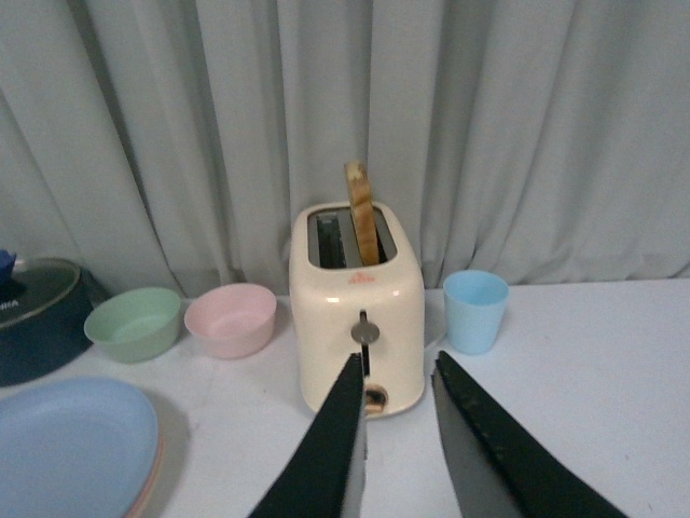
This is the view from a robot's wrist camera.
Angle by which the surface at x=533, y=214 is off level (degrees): 85
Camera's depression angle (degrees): 30
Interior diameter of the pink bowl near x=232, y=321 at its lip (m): 0.106
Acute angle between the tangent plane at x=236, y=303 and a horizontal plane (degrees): 60
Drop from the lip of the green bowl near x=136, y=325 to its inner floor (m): 0.042
